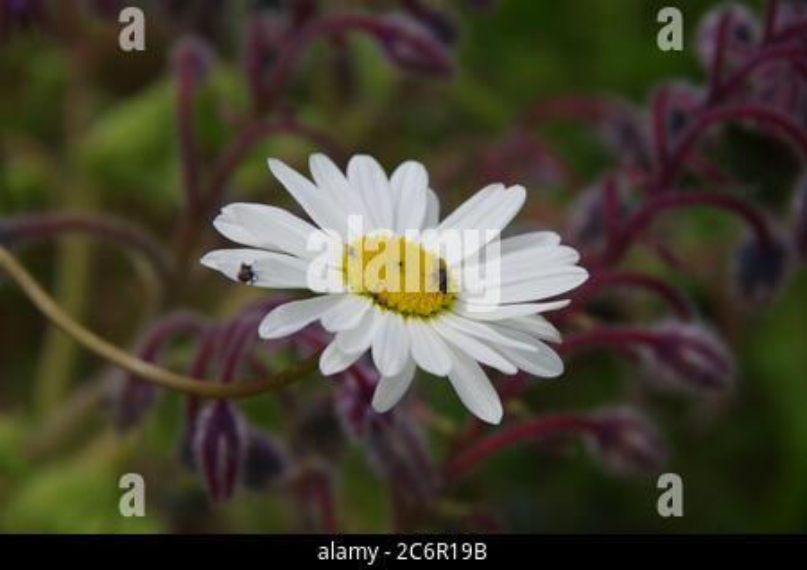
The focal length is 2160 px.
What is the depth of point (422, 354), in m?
0.26
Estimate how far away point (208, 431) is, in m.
0.31
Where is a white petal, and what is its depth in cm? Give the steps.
Position in the image: (542, 285)
Endpoints: (459, 296), (587, 275)
Apparent span = sqrt((587 - 459)^2 + (296 - 275)^2) = 130 px
Physical span ≈ 1.6 cm
Distance from the camera = focal length * physical span / apparent span = 2160 * 1.6 / 130 = 26.6 cm
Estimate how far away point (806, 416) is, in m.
0.42
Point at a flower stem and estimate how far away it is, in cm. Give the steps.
Position in the image: (511, 440)
Endpoints: (443, 468), (592, 420)
Apparent span = sqrt((592 - 443)^2 + (468 - 420)^2) = 157 px
Physical span ≈ 2.4 cm
Distance from the camera = focal length * physical span / apparent span = 2160 * 2.4 / 157 = 33.0 cm
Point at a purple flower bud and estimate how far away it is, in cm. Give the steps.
Position in the image: (388, 441)
Endpoints: (345, 379), (431, 500)
Apparent span = sqrt((431 - 345)^2 + (500 - 379)^2) = 148 px
Physical span ≈ 2.2 cm
Distance from the camera = focal length * physical span / apparent span = 2160 * 2.2 / 148 = 32.1 cm
